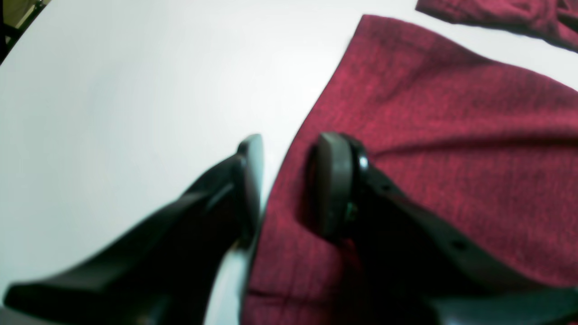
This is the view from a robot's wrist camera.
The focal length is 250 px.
distance between the surface at (x=198, y=104) and the surface at (x=97, y=150): 6 cm.
distance camera to the surface at (x=451, y=206): 11 cm.
depth reading for the surface at (x=265, y=33): 15 cm.
